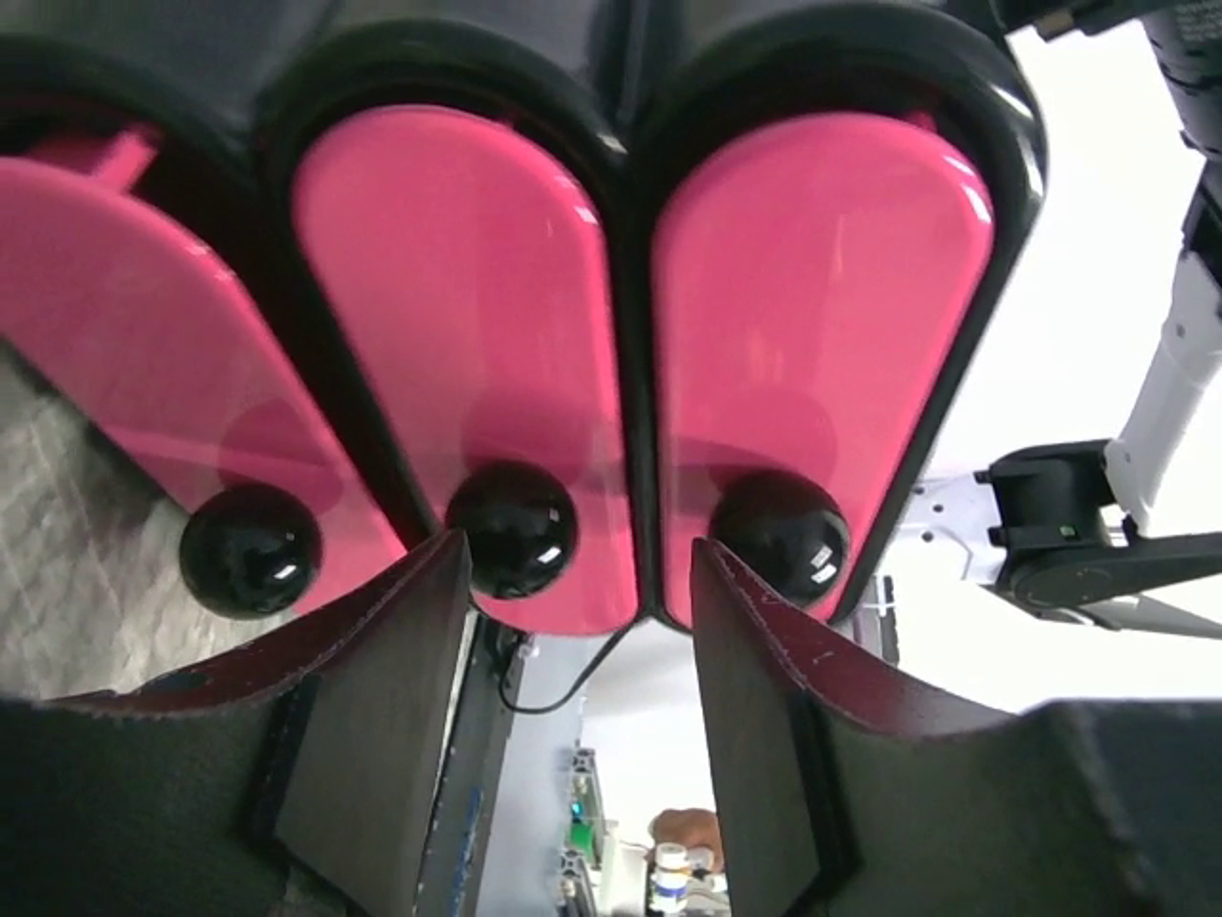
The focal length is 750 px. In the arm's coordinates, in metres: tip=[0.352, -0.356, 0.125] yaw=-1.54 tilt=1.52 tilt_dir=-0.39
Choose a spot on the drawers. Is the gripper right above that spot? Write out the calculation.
Drawers: at (468, 306)
Spot straight below the gripper: (578, 552)
Error right in the picture: about -0.042 m
Error up in the picture: about 0.032 m
Picture right, in the arm's axes = (cos(yaw), sin(yaw)) = (cos(-1.54), sin(-1.54)) = (0.031, -1.000)
Picture up, in the arm's axes = (-sin(yaw), cos(yaw)) = (1.000, 0.031)
Move = error right * picture right + error up * picture up = -0.042 * (0.031, -1.000) + 0.032 * (1.000, 0.031) = (0.031, 0.043) m
Goal = tip + move = (0.352, -0.356) + (0.031, 0.043) = (0.383, -0.313) m
Length of the move = sqrt(0.031^2 + 0.043^2) = 0.053 m
Lined up (within 0.02 m)? 0.053 >= 0.02, so no
